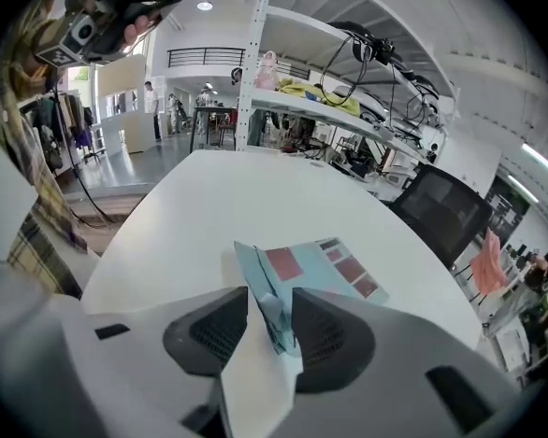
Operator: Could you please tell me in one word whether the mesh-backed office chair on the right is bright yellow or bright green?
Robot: Black
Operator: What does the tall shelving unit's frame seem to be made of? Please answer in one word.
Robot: Metal
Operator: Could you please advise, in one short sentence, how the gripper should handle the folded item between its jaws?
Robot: Hold it with a light, steady grip so that it doesn't crease or tear.
Operator: Work out how far the leaflet at <311, 266> is from the surface at <340, 187>. A rough figure will do. Tell me briefly.
Robot: About 33 cm apart.
